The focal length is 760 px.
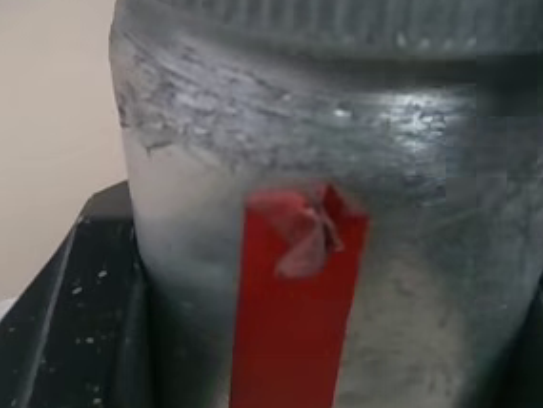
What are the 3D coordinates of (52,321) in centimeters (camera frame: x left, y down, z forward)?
(1.9, 1.0, 6.6)

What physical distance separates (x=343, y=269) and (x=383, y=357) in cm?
1.0

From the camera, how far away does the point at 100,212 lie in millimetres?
78

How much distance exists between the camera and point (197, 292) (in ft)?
0.217

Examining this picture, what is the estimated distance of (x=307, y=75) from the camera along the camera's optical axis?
0.054 metres

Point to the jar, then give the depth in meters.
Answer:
(338, 244), 0.058 meters

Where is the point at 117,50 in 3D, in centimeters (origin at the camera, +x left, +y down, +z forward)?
(1.3, -1.3, 6.2)

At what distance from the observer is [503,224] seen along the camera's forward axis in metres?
0.061

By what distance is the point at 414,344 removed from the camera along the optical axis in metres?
0.065

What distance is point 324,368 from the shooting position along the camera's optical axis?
0.065 meters

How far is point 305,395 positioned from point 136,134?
0.027 metres

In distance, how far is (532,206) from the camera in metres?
0.062

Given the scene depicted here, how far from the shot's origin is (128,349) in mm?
66

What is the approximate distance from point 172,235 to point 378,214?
0.060 ft

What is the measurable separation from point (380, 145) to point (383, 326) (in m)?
0.016
